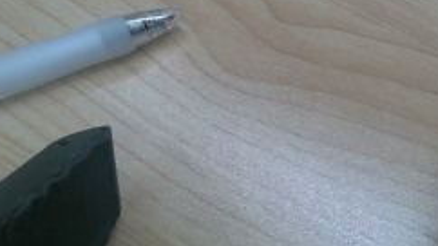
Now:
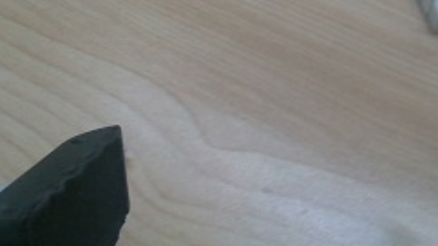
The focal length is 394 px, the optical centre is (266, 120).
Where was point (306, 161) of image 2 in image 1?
[394, 41]
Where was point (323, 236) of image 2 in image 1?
[419, 118]
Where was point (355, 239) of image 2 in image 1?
out of view
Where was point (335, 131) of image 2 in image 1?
[426, 12]
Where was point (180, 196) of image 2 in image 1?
[246, 70]
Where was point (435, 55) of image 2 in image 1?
out of view
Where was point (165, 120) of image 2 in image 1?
out of view
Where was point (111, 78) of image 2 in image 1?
out of view
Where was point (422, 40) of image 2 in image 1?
out of view
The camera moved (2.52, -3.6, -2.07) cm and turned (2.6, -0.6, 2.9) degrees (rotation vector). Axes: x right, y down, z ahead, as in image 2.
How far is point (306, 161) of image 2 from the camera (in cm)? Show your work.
In image 1: (394, 41)
Lens distortion: small
Corrected for the turn = (394, 41) rotated by (-2.6, 0.6, -2.9) degrees = (394, 53)
Shift in y = 53 − 161 = -108 px
Pixels from centre = 53 − 120 = -67 px
Depth = (focal length × move down − pixels from centre × move ahead) / shift = (394 × (-3.6) − (-67) × (-2.07)) / (-108) = (-1418.4 − 138.69) / (-108) = -1557.09 / (-108) = 14.4 cm
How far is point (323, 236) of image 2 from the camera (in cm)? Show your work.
In image 1: (419, 118)
Lens distortion: small
Corrected for the turn = (419, 118) rotated by (-2.6, 0.6, -2.9) degrees = (424, 128)
Shift in y = 128 − 236 = -108 px
Pixels from centre = 128 − 120 = 8 px
Depth = (focal length × move down − pixels from centre × move ahead) / shift = (394 × (-3.6) − 8 × (-2.07)) / (-108) = (-1418.4 − (-16.56)) / (-108) = -1401.84 / (-108) = 13.0 cm
